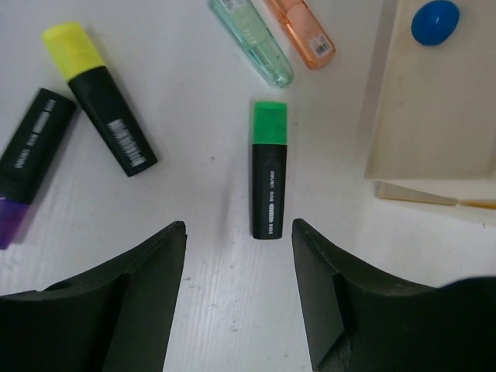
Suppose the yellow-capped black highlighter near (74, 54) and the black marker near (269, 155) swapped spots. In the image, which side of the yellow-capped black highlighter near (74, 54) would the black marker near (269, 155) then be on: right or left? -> left
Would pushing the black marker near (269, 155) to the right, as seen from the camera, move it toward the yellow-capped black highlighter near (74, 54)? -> no
